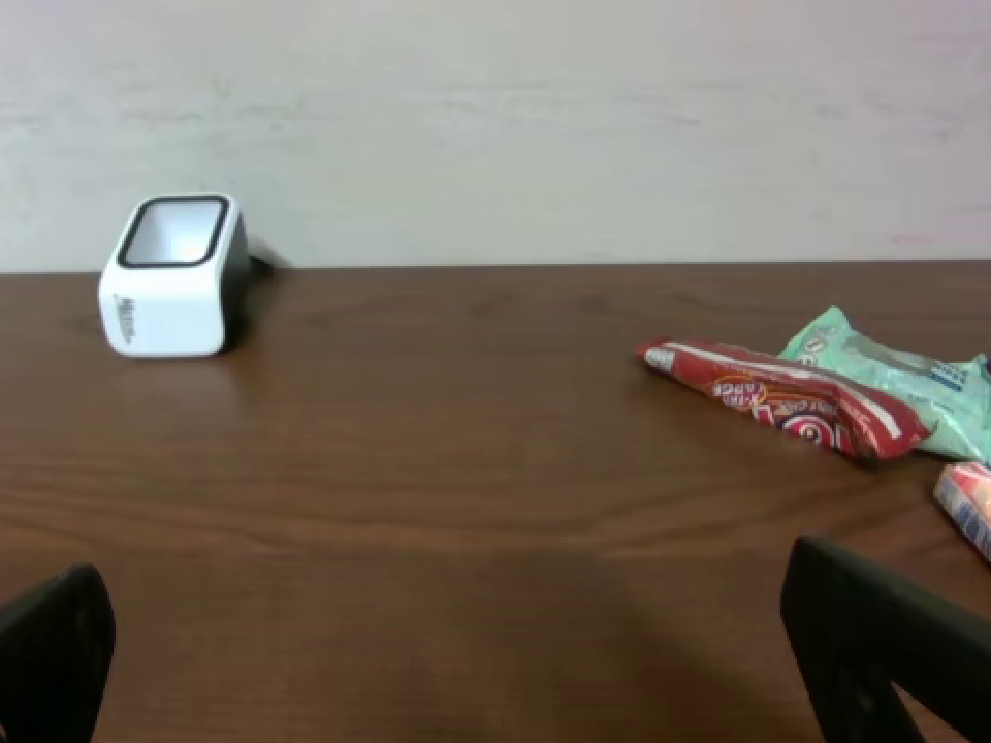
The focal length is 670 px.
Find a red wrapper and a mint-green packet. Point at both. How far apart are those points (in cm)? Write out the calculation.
Red wrapper: pixel (800, 399), depth: about 37.3 cm
Mint-green packet: pixel (952, 393), depth: about 35.4 cm
Difference across the image: about 7.2 cm
Depth difference = 37.3 - 35.4 = 1.9 cm
Total distance = sqrt(difference across the image^2 + depth difference^2) = sqrt(7.2^2 + 1.9^2) = 7.4 cm
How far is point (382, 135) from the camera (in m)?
0.551
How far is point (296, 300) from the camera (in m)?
0.566
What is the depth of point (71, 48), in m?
0.528
